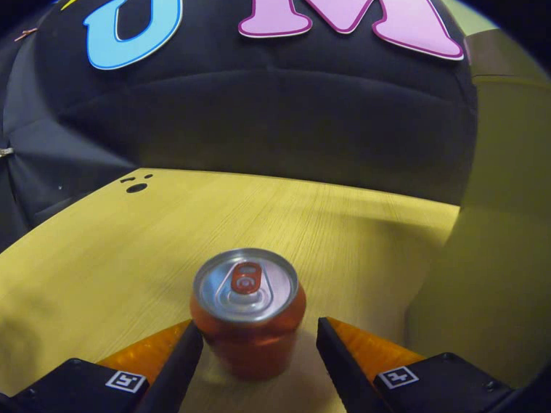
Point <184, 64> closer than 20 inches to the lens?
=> yes
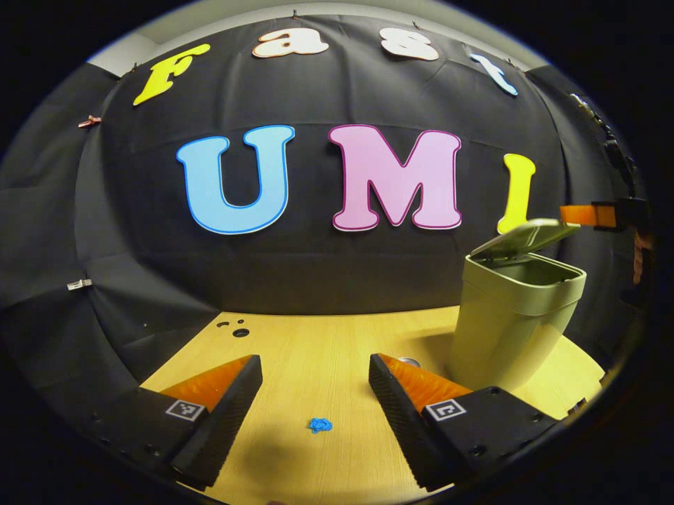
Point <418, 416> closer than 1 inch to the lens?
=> no
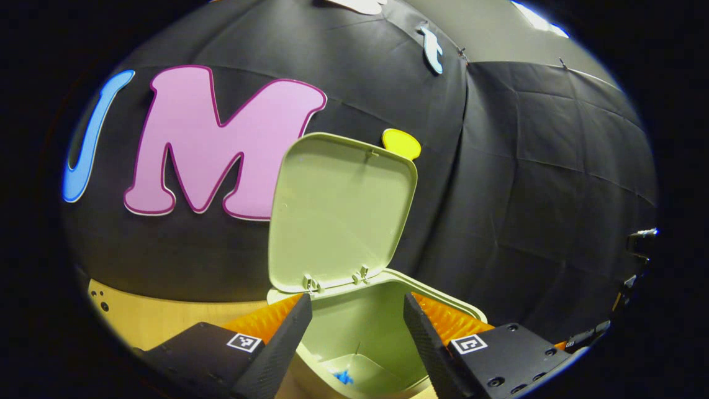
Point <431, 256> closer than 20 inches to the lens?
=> no
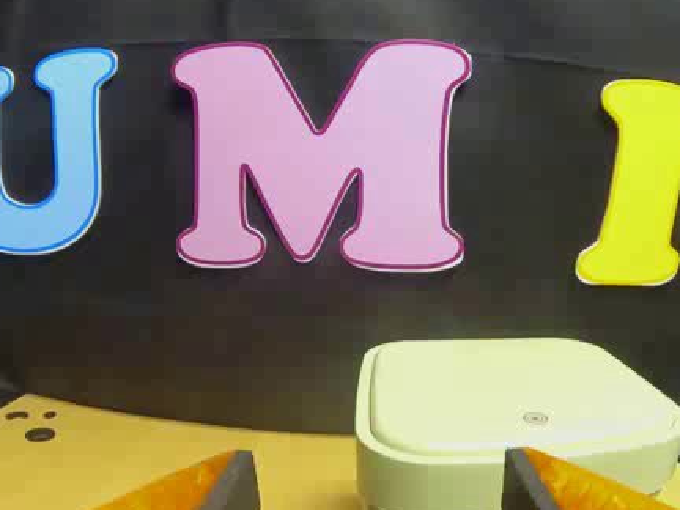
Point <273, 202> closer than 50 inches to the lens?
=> yes
